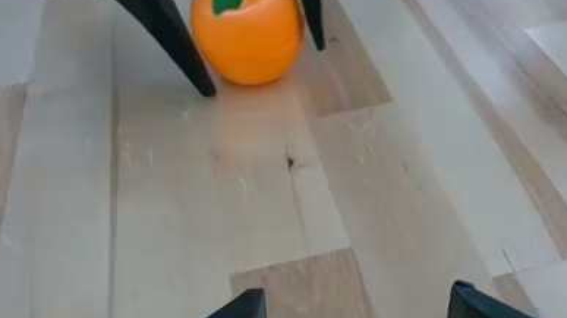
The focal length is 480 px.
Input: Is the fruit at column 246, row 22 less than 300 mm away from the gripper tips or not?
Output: yes
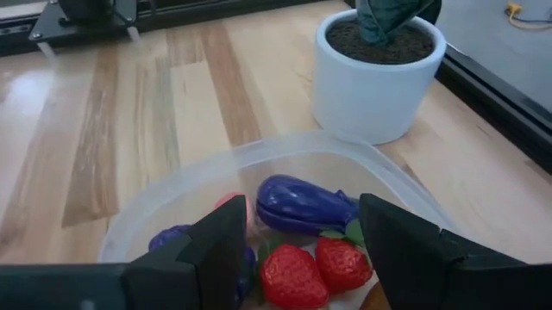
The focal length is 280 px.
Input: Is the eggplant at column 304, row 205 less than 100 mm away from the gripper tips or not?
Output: yes
